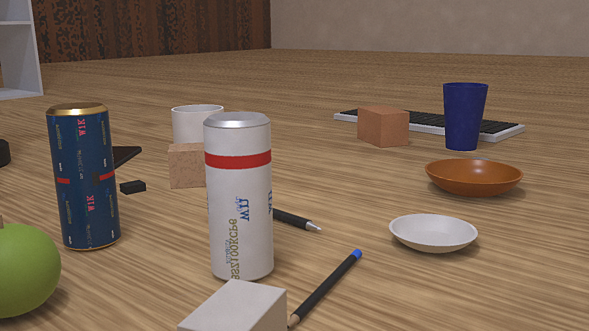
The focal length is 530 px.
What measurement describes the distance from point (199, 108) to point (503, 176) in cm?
47.0

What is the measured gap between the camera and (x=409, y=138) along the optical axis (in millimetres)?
956

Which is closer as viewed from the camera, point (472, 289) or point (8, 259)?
point (8, 259)

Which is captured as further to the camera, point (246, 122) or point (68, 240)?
point (68, 240)

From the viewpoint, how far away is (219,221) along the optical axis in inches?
16.43

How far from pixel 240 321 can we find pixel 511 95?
1376 mm

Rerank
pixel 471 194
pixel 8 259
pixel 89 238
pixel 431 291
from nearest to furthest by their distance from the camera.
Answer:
pixel 8 259 < pixel 431 291 < pixel 89 238 < pixel 471 194

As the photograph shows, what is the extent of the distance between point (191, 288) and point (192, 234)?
114mm

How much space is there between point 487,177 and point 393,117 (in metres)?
0.23

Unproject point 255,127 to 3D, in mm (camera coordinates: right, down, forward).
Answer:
(-29, -29, 399)

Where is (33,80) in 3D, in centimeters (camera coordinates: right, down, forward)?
(-79.4, -25.9, 161.5)

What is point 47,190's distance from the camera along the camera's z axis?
68.4 centimetres

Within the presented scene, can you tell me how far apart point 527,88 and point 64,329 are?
62.33 inches

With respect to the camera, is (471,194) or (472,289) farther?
(471,194)

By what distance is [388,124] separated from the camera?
88.2 centimetres

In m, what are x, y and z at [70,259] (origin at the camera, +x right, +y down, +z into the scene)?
(-0.203, 0.085, 0.480)

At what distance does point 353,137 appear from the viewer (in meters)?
0.97

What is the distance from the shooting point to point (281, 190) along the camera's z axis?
67.2 centimetres

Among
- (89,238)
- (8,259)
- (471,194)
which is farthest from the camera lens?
(471,194)

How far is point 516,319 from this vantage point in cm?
37.5

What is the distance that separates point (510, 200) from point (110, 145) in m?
0.45

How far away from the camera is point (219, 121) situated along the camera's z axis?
15.72 inches

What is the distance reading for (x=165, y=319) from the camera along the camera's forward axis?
381mm
